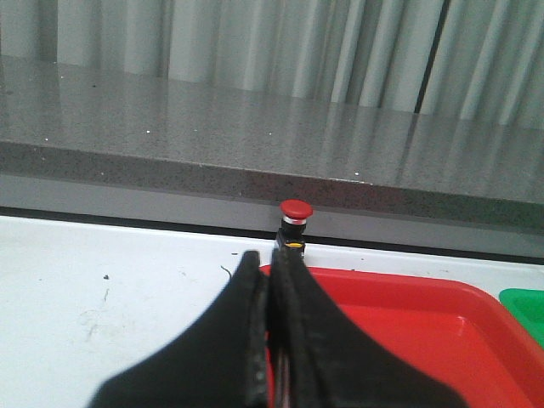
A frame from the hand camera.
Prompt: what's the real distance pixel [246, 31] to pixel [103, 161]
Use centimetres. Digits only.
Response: 70.2

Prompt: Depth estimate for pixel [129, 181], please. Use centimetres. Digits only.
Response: 52.2

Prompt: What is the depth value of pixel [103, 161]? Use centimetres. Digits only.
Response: 51.0

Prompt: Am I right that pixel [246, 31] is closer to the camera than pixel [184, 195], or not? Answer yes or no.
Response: no

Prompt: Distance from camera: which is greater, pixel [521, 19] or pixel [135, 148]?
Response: pixel [521, 19]

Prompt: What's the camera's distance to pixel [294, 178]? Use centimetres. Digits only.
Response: 53.3

